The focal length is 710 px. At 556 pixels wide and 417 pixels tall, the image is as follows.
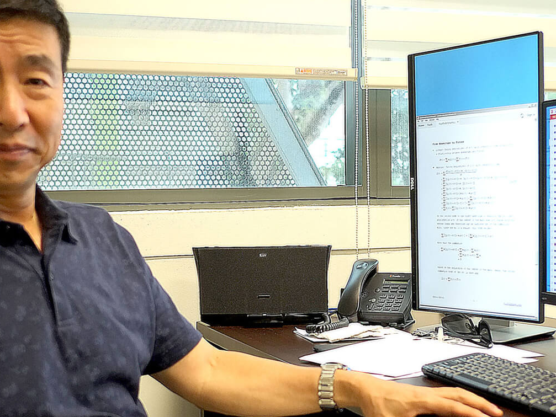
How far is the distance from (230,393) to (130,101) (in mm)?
1256

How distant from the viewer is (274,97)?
2.44m

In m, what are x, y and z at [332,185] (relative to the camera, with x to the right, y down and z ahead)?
(0.18, -0.08, 2.39)

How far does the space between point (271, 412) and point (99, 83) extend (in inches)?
53.3

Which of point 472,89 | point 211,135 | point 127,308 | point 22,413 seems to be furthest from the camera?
point 211,135

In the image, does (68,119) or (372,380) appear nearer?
(372,380)

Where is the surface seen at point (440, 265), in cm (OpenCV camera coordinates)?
(38, 13, 172)

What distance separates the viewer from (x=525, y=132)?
156cm

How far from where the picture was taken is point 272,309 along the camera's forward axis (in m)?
1.81

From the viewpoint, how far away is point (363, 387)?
1135mm

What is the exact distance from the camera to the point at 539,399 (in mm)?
1025

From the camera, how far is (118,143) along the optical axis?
2.23 meters

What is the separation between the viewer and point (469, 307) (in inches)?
65.6

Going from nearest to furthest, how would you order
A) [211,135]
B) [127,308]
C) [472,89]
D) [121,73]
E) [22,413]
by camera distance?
[22,413] → [127,308] → [472,89] → [121,73] → [211,135]

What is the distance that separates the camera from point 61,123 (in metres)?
1.11

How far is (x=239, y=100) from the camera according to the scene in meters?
2.38

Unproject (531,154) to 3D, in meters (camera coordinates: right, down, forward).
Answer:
(0.53, -0.11, 1.55)

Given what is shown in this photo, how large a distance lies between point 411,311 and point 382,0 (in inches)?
40.4

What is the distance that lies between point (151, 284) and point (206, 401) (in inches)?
9.2

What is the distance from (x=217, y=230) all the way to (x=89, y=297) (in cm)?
103

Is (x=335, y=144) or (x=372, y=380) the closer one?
(x=372, y=380)

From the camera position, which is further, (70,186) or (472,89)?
(70,186)

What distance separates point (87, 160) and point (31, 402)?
54.4 inches
